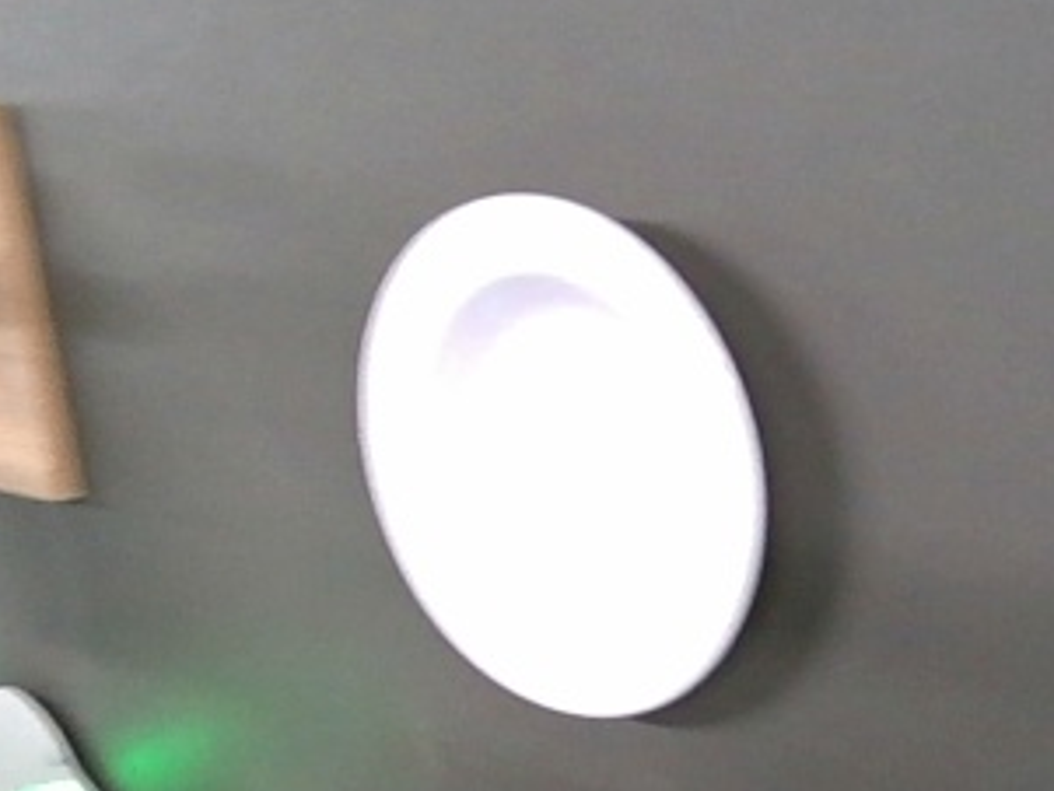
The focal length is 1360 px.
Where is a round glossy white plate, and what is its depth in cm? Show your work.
Position in the image: (555, 414)
Edges: (477, 201), (646, 709)
Apparent size = √((646 − 477)² + (709 − 201)²) = 535 px
Physical size ≈ 21.6 cm
Depth = focal length × physical size ÷ apparent size = 1360 × 21.6 ÷ 535 = 54.9 cm
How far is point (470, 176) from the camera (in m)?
0.585
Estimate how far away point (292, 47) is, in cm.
62.7
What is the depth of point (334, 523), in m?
0.710
